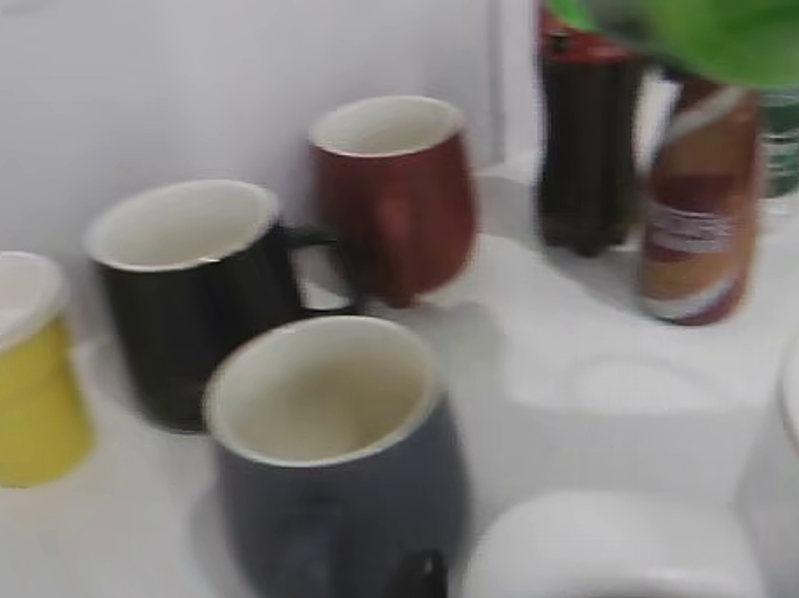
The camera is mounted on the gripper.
For the dark red mug at (398, 194), the width is 8.7 cm.
The camera depth at the dark red mug at (398, 194) is 43.0 cm.
The range from the camera to the black mug at (178, 305) is 36.2 cm.
The vector from the dark red mug at (398, 194) to the black mug at (178, 305) has a length of 12.8 cm.
